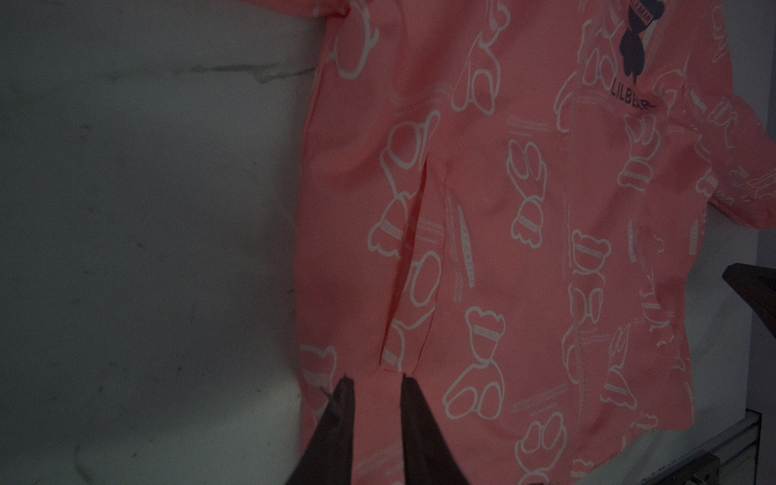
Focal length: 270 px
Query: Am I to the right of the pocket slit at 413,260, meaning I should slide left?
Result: Nope
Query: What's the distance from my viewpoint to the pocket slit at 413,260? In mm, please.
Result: 131 mm, roughly.
